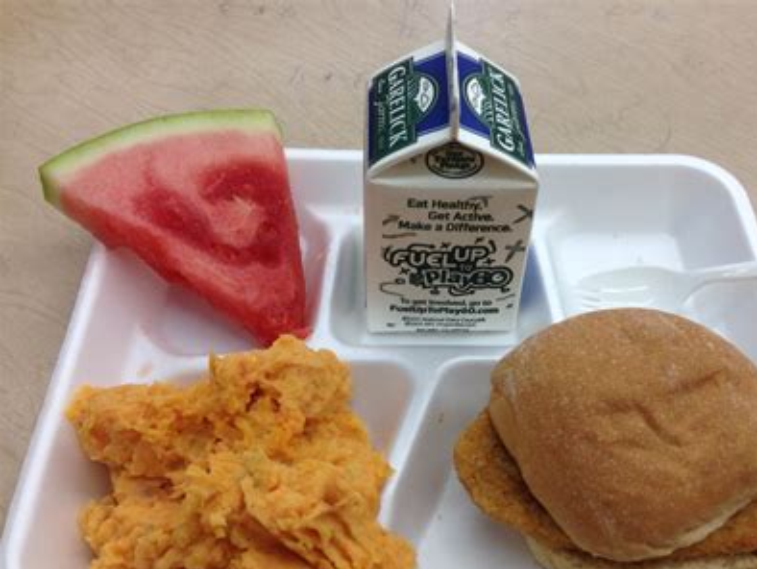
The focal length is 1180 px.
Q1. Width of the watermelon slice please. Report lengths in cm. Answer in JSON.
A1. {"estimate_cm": 9.4}

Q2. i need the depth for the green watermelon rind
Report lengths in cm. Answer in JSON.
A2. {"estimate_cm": 43.5}

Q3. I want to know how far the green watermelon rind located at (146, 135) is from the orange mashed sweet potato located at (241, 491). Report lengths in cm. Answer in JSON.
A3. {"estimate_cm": 15.4}

